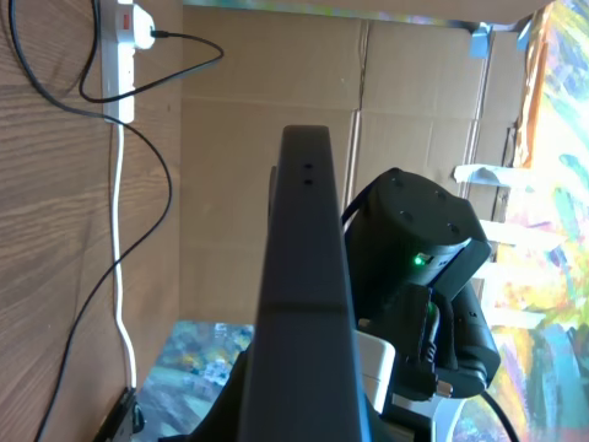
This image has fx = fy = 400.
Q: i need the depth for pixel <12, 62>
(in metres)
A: 0.34
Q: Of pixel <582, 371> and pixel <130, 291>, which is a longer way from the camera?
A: pixel <582, 371>
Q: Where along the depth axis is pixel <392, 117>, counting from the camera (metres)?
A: 1.00
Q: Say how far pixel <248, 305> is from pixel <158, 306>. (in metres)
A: 0.29
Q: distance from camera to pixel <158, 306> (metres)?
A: 0.87
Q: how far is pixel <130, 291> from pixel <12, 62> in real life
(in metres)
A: 0.43
